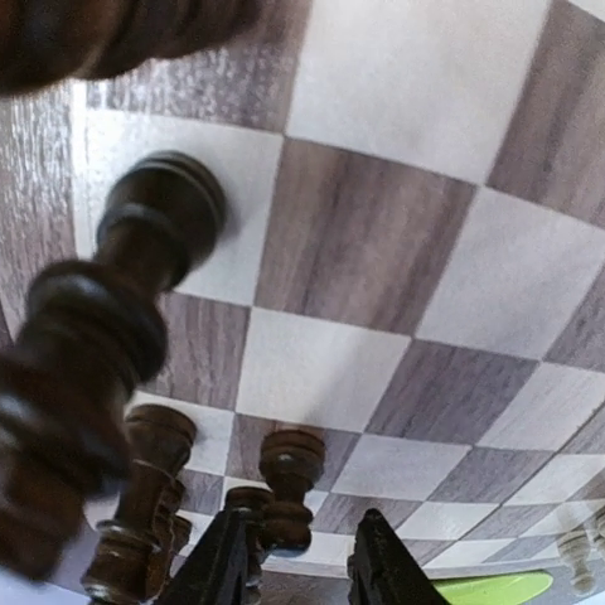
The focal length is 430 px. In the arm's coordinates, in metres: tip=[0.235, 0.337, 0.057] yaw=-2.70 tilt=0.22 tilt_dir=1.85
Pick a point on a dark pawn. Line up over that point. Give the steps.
Dark pawn: pixel (293, 454)
Going straight down, the gripper lands at: (301, 470)
Offset right in the image ~ -0.001 m
Offset up in the image ~ 0.016 m
Image right, in the arm's axes = (cos(yaw), sin(yaw)) = (cos(-2.70), sin(-2.70)) = (-0.904, -0.427)
Image up, in the arm's axes = (-sin(yaw), cos(yaw)) = (0.427, -0.904)
Move = offset right * image right + offset up * image up = -0.001 * (-0.904, -0.427) + 0.016 * (0.427, -0.904) = (0.008, -0.014) m
Goal = tip + move = (0.235, 0.337) + (0.008, -0.014) = (0.243, 0.323) m
Length of the move = sqrt(0.008**2 + (-0.014)**2) = 0.016 m
Already lined up (within 0.02 m)? 0.016 < 0.02, so yes
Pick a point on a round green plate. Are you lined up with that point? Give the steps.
Round green plate: pixel (514, 589)
Going straight down, the gripper lands at: (301, 470)
Offset right in the image ~ 0.161 m
Offset up in the image ~ -0.229 m
Image right, in the arm's axes = (cos(yaw), sin(yaw)) = (cos(-2.70), sin(-2.70)) = (-0.904, -0.427)
Image up, in the arm's axes = (-sin(yaw), cos(yaw)) = (0.427, -0.904)
Move = offset right * image right + offset up * image up = 0.161 * (-0.904, -0.427) + (-0.229) * (0.427, -0.904) = (-0.243, 0.138) m
Goal = tip + move = (0.235, 0.337) + (-0.243, 0.138) = (-0.008, 0.475) m
Length of the move = sqrt((-0.243)**2 + 0.138**2) = 0.279 m
Lined up (within 0.02 m)? 0.279 >= 0.02, so no
